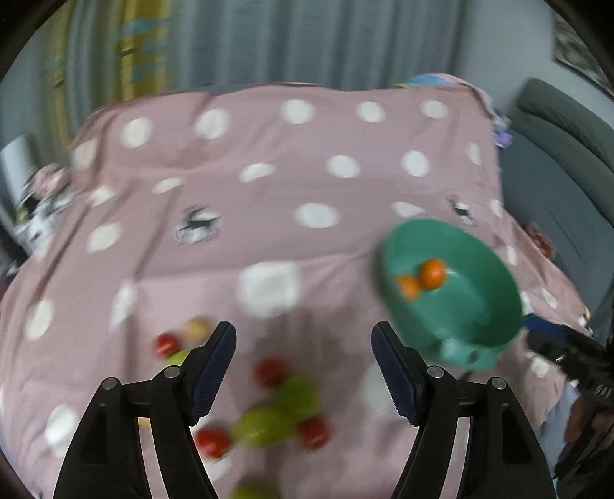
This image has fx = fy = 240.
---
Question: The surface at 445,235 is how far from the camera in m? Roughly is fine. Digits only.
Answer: 0.31

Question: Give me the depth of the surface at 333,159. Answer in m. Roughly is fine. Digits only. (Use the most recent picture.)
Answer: 0.52

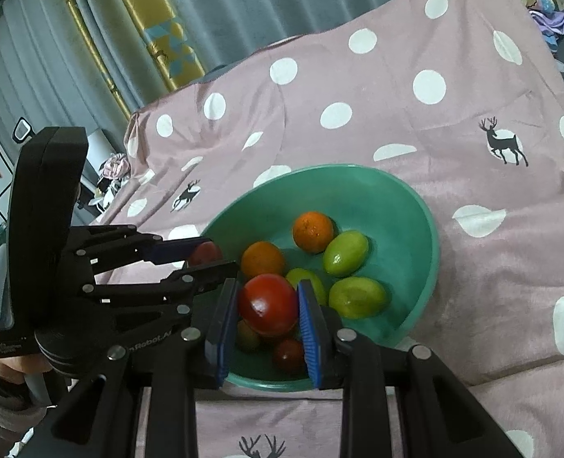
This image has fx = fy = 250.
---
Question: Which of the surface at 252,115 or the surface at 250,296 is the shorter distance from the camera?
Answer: surface at 250,296

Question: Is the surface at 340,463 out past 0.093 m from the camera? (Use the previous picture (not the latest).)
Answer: yes

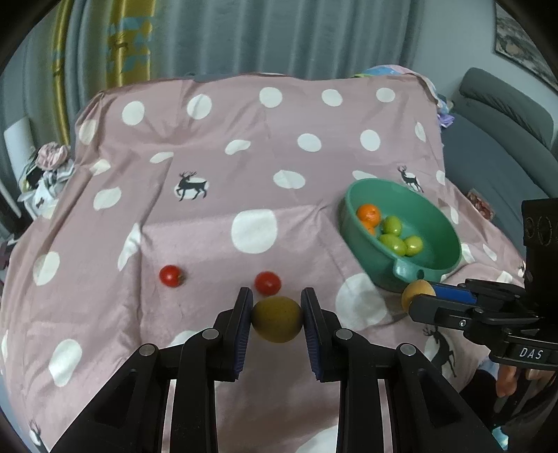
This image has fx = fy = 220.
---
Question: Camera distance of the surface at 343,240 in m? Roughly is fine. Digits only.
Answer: 0.28

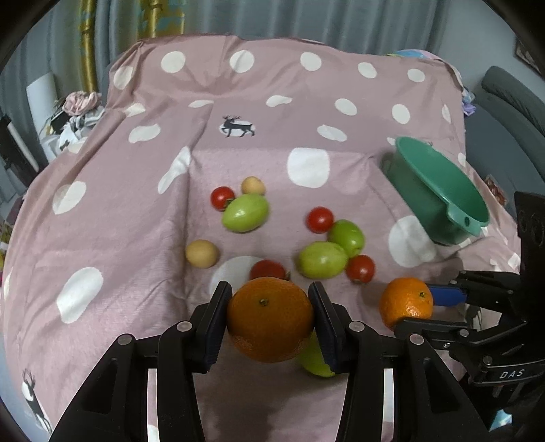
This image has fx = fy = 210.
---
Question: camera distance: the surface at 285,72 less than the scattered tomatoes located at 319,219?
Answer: no

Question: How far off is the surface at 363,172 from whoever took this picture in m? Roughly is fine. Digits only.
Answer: 0.29

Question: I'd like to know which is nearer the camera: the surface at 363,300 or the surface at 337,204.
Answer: surface at 363,300

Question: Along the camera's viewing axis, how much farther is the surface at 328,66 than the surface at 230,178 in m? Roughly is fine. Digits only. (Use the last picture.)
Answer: 0.21

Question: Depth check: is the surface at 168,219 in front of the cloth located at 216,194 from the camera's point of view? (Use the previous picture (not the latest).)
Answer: yes

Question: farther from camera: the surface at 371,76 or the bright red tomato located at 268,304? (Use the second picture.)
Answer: surface at 371,76

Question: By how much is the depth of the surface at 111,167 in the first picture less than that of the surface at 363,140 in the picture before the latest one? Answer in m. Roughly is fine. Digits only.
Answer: 0.19

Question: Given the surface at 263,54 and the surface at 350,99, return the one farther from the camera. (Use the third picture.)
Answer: surface at 263,54

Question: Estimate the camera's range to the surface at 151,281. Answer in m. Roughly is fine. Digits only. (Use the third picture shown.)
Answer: 0.23

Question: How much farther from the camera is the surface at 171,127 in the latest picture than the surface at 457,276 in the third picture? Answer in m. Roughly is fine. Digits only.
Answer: 0.05

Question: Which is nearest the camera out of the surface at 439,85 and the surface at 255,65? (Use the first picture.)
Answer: surface at 439,85

